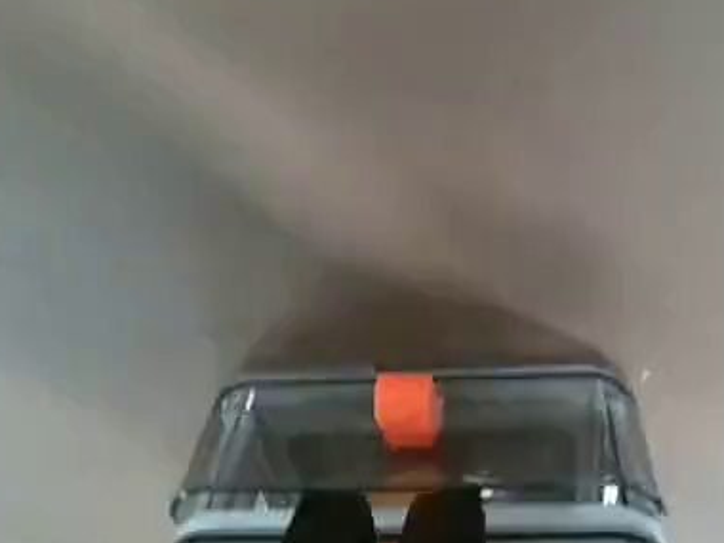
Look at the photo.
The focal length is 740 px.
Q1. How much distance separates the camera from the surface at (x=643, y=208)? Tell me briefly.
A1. About 7.0 inches.

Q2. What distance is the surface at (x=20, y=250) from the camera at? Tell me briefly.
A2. 8.4 inches.

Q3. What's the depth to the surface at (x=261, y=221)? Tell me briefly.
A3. The depth is 7.8 inches.

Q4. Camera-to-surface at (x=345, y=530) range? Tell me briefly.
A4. Approximately 5.0 inches.

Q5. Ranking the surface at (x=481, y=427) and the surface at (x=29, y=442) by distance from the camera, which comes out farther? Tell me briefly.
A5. I think the surface at (x=29, y=442).

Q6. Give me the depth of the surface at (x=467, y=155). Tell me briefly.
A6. About 6.9 inches.

